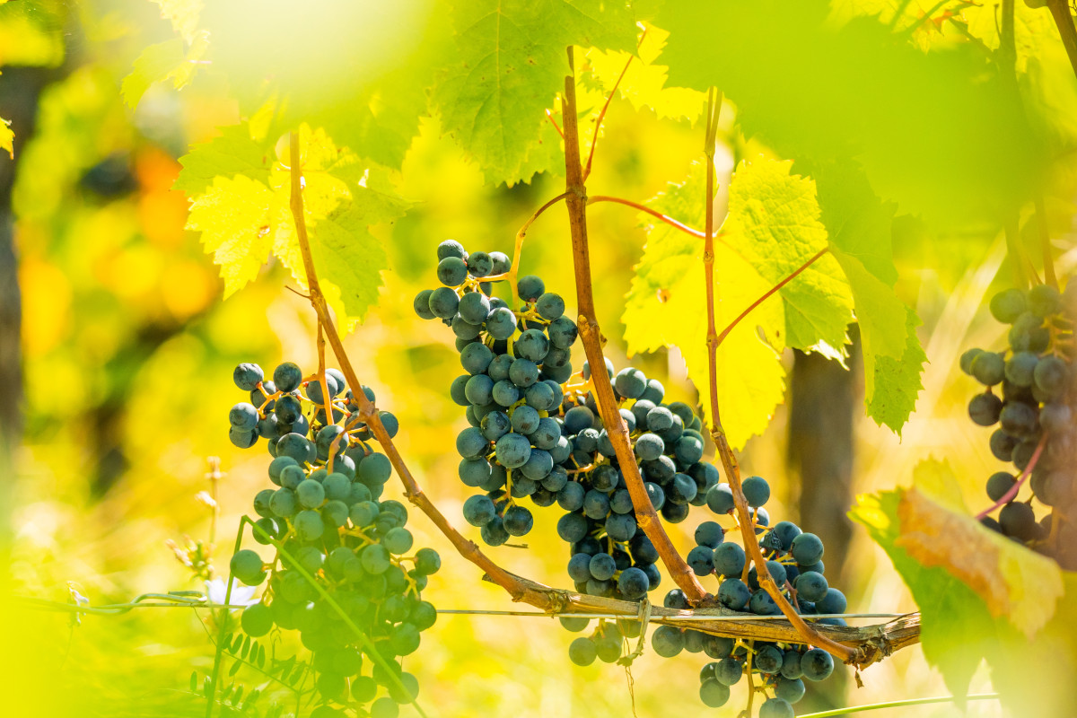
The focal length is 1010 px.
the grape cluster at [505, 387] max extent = 4.9 inches
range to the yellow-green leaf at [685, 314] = 20.5 inches
